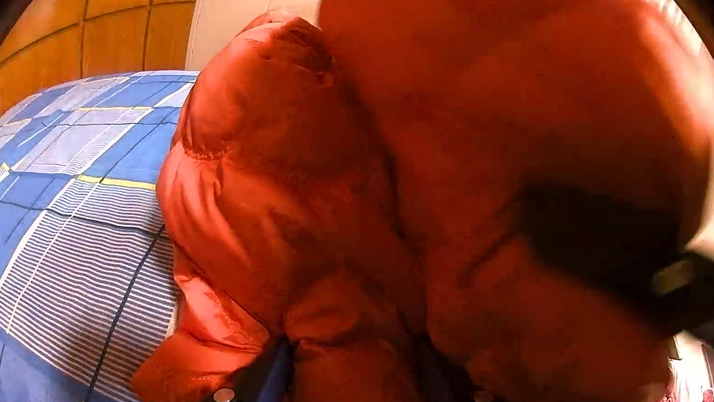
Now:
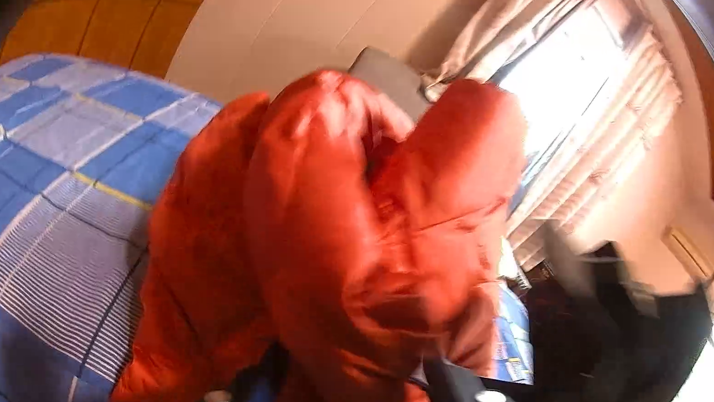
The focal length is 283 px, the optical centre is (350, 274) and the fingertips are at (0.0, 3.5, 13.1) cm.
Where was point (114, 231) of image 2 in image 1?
[125, 221]
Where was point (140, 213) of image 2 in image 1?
[152, 196]
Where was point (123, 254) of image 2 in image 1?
[135, 245]
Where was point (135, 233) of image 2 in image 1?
[148, 218]
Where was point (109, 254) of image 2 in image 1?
[120, 249]
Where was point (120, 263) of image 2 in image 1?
[133, 255]
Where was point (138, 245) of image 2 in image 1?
[152, 231]
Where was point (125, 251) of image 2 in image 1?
[138, 240]
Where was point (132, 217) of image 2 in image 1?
[144, 202]
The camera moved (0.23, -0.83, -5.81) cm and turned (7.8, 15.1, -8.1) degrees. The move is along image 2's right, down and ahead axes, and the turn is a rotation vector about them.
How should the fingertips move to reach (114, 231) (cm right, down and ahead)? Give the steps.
Match in image 1: (125, 221)
Lens distortion: noticeable, but triangulation still works here
With the camera's turn undone = (125, 221) rotated by (-7.8, -15.1, 8.1) degrees = (-12, 205)
Shift in x = -12 - 114 = -126 px
Pixels from centre = -12 - 350 = -362 px
Depth = (focal length * move right - pixels from centre * move ahead) / shift = (283 * 0.23 - (-362) * (-5.81)) / (-126) = (65.09 - 2103.22) / (-126) = -2038.13 / (-126) = 16.2 cm
Right of the camera ≈ -18.5 cm
Down from the camera ≈ -3.4 cm
Offset = (right, down, depth) - fingertips = (-18.5, -3.4, 16.2) - (0.0, 3.5, 13.1) = (-18.5, -6.9, 3.1) cm
Is that point where the fingertips would close? no
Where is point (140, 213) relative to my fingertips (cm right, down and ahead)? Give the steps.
Match in image 1: (152, 196)
Lens distortion: too large to triangulate
Depth ≈ 18.7 cm
Right of the camera ≈ -17.9 cm
Down from the camera ≈ -5.2 cm
Offset = (right, down, depth) - fingertips = (-17.9, -5.2, 18.7) - (0.0, 3.5, 13.1) = (-17.9, -8.7, 5.6) cm
Is that point where the fingertips would close? no
